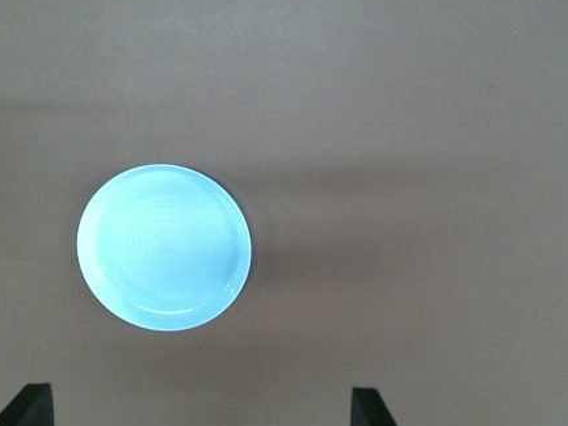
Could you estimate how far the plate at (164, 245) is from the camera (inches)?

21.4 inches

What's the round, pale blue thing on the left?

A plate.

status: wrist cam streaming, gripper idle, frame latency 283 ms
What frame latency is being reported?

The reported frame latency is 283 ms.

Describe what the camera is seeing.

A light blue round plate sits on a plain grey-brown surface, with two dark gripper fingertips showing at the bottom edge.

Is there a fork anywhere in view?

No, no fork.

